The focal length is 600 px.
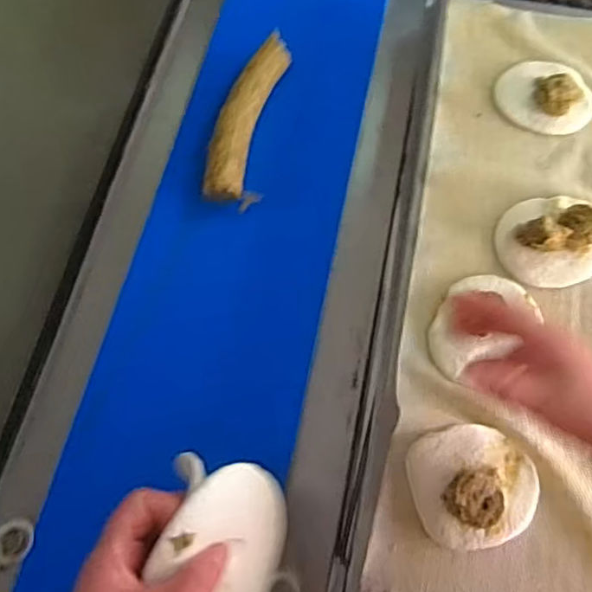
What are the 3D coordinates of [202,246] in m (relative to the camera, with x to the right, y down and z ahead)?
(-0.089, -0.055, 0.629)

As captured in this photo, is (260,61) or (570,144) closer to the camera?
(570,144)

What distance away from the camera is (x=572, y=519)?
47.8 cm

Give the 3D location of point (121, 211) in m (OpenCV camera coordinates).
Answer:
(-0.184, -0.097, 0.685)

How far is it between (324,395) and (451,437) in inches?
5.18

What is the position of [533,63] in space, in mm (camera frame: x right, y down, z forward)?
(250, -244, 576)

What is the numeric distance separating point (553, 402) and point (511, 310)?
0.219 ft

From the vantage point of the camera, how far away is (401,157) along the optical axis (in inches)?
25.18

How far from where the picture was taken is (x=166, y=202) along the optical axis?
63.2 cm

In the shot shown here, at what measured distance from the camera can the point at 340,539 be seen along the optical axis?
55.2 centimetres

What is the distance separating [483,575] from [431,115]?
40.1 cm

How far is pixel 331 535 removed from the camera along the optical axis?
21.80 inches

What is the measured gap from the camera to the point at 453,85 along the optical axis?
1.917 ft

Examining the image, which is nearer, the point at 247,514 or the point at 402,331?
the point at 247,514

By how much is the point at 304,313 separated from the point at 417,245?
0.164m

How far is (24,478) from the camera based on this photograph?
0.593 metres

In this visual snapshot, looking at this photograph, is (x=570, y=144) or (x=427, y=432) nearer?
(x=427, y=432)

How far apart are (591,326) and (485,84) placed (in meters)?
0.265

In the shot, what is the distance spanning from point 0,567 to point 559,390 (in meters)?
0.473

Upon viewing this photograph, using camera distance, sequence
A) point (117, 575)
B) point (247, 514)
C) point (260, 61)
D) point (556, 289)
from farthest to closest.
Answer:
point (260, 61), point (556, 289), point (247, 514), point (117, 575)

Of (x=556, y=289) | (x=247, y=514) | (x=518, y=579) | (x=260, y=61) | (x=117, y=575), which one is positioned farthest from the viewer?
(x=260, y=61)

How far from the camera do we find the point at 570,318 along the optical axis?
52.1 centimetres

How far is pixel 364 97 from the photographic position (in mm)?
655
